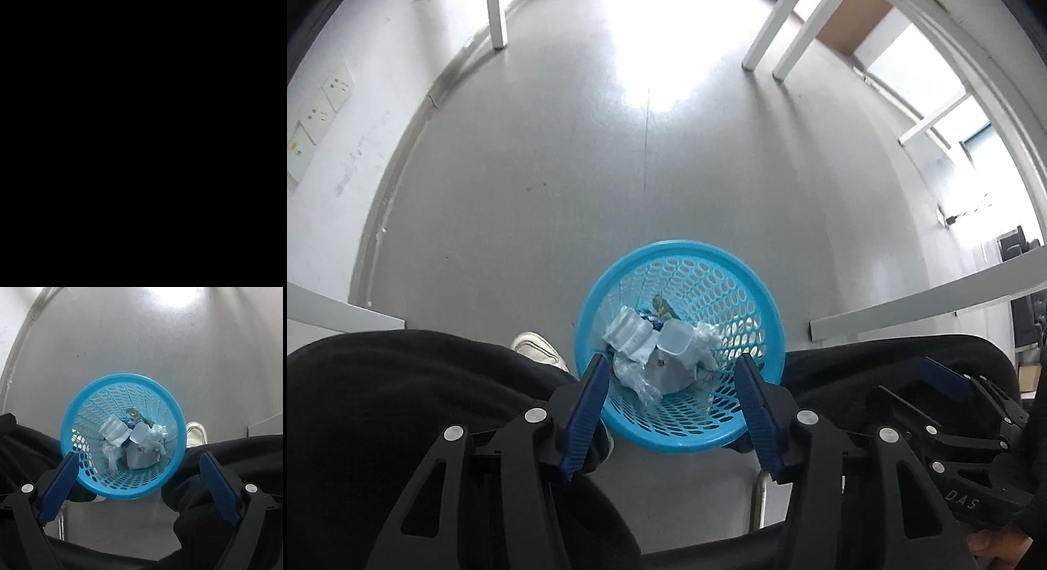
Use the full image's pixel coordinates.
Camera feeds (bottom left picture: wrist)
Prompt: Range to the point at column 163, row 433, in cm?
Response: 45.0 cm

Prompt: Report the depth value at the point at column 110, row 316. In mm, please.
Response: 672 mm

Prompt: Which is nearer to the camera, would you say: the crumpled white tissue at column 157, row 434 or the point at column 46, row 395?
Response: the crumpled white tissue at column 157, row 434

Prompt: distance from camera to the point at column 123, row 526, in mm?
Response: 512 mm

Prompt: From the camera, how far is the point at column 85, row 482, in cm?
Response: 32.3 cm

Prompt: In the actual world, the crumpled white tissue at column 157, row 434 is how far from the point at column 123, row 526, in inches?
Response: 13.4 in

